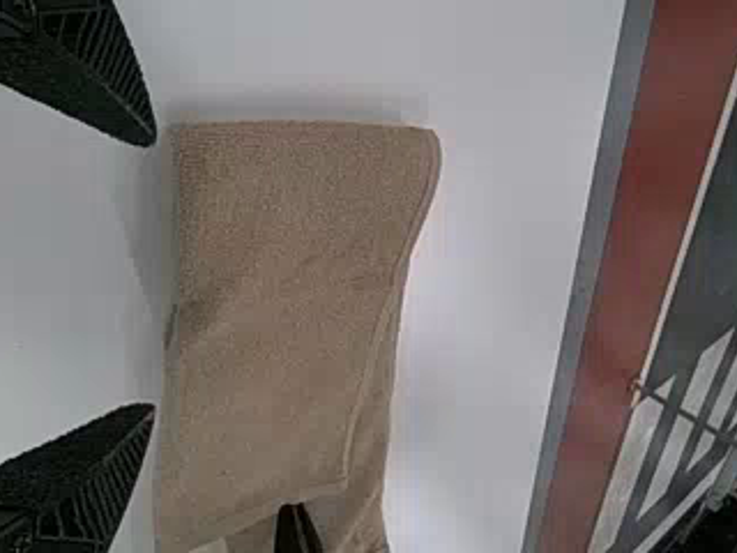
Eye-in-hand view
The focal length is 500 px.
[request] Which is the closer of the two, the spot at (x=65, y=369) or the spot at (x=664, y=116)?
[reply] The spot at (x=65, y=369)
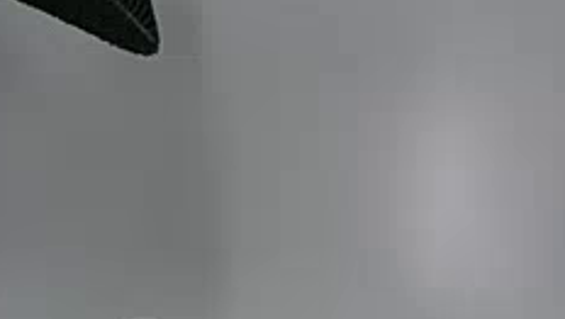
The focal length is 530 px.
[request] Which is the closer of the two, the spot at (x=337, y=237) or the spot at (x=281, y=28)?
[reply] The spot at (x=281, y=28)
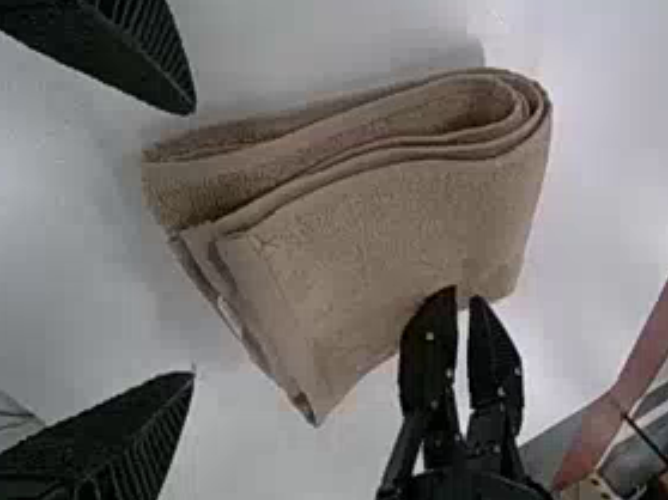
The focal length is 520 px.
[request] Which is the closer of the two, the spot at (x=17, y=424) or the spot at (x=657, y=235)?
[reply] The spot at (x=17, y=424)
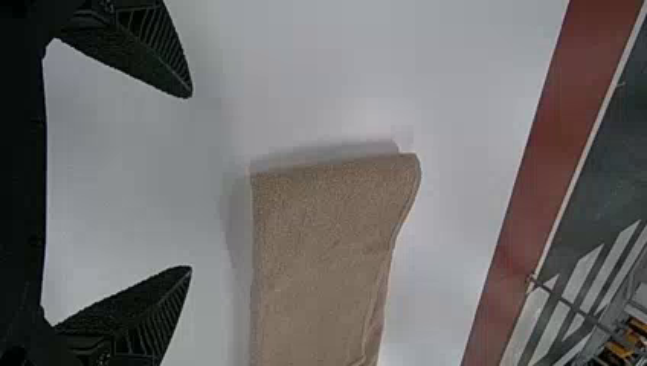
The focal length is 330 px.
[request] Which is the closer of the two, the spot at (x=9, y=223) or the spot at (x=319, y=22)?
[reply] The spot at (x=9, y=223)
